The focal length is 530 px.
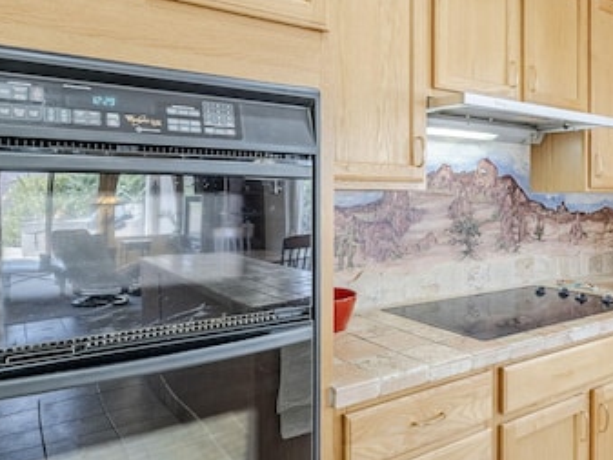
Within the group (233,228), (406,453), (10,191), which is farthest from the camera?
(406,453)

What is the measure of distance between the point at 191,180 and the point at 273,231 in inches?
7.9

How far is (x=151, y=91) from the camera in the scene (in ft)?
3.42

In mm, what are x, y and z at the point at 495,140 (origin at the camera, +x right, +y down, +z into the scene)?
(883, -414, 2355)

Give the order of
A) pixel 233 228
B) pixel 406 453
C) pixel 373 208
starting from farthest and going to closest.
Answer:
pixel 373 208, pixel 406 453, pixel 233 228

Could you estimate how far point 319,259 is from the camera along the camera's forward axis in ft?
4.01

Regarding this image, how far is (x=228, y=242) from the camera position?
1120 mm

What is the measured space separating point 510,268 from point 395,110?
119cm

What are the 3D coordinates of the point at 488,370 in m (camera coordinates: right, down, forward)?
(0.54, 0.41, 1.52)

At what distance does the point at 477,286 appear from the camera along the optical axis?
2.35 m

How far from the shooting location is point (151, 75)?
1.03 meters

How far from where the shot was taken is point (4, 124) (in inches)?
36.2

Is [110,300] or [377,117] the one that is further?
[377,117]

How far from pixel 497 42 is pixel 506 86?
166 mm

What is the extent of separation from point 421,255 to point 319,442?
111cm

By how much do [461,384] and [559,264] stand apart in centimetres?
147

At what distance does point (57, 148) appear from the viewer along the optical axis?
962 mm

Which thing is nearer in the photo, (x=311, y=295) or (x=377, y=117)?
(x=311, y=295)

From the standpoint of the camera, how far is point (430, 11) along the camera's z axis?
1711 mm

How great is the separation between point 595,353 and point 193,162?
1516 millimetres

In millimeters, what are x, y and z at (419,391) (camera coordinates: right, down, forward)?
(303, 425, 1404)

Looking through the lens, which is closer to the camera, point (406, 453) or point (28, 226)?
point (28, 226)

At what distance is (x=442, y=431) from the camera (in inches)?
56.8
